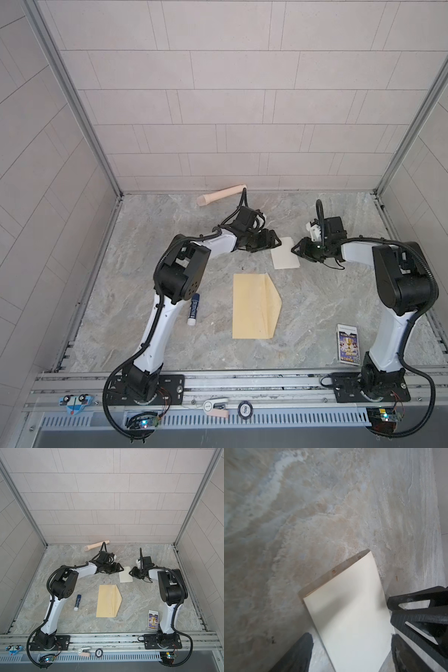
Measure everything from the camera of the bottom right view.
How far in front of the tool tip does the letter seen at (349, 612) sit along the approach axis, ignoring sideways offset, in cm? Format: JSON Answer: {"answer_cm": 3.5}
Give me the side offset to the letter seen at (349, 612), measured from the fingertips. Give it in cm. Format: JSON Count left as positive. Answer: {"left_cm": 0.1}
